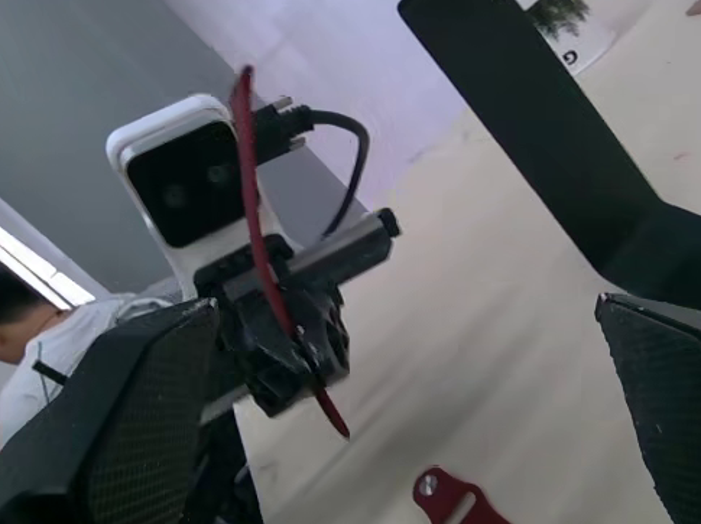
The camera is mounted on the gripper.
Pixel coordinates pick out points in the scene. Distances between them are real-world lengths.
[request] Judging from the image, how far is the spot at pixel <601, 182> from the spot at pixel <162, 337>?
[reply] 23.7 centimetres
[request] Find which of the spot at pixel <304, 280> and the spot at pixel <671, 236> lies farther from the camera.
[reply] The spot at pixel <671, 236>
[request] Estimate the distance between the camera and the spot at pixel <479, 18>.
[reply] 22.8 centimetres
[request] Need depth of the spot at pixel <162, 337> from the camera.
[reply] 7.7 centimetres
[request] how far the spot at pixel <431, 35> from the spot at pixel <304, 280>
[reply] 11.1 centimetres
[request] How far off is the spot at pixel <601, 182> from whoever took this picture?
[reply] 26.1 centimetres
